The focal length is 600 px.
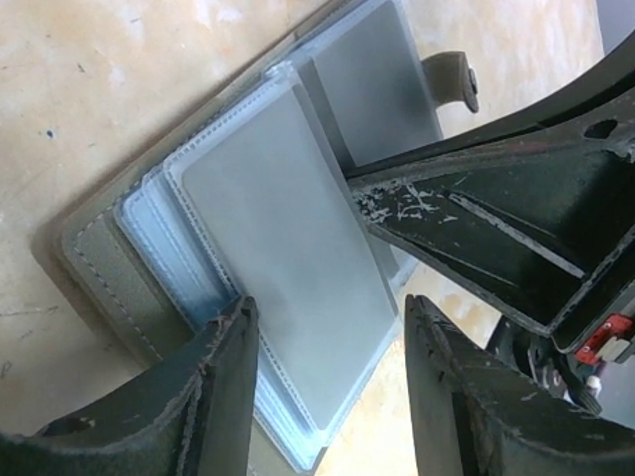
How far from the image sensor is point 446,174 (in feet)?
0.60

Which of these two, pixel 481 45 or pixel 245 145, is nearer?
pixel 245 145

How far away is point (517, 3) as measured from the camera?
35.3 cm

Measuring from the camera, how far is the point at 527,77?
36.4 cm

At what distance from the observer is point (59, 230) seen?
12.7 centimetres

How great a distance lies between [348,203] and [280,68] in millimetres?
47

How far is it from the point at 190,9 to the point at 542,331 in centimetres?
14.1

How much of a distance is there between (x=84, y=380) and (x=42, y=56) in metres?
0.07

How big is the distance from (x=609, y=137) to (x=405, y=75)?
0.265ft

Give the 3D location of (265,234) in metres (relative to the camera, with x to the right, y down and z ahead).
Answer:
(-0.014, -0.001, 0.163)

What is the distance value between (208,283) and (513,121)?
10.7 cm

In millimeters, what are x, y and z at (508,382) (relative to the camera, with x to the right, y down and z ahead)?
(29, 22, 91)

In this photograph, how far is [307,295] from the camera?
17.5 centimetres

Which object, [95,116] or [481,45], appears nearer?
[95,116]

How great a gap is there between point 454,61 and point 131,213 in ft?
0.49

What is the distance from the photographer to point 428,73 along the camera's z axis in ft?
0.76

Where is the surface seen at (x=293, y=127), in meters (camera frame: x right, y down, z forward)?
(-0.007, -0.032, 0.172)

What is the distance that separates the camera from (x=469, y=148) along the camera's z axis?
183mm

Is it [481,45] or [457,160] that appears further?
[481,45]

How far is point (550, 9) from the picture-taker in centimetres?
40.5

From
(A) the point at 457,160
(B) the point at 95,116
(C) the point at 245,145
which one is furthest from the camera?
(A) the point at 457,160

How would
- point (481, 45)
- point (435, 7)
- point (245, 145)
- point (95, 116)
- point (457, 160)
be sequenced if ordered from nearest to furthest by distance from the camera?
point (95, 116)
point (245, 145)
point (457, 160)
point (435, 7)
point (481, 45)

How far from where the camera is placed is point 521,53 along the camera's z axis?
35.5 centimetres
